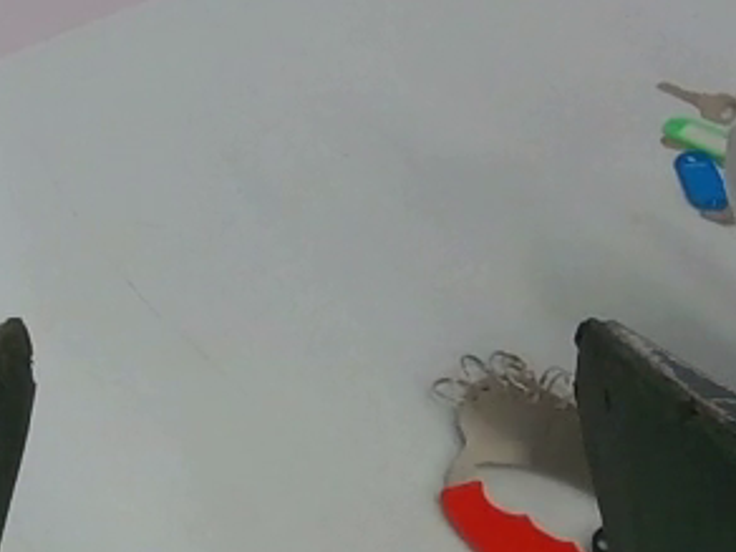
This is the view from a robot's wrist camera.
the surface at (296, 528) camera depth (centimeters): 44.7
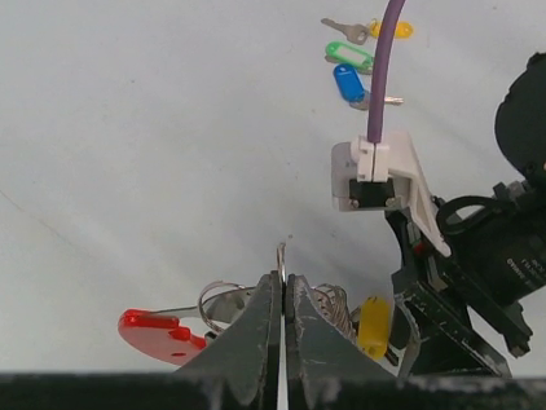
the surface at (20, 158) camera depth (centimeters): 44.9
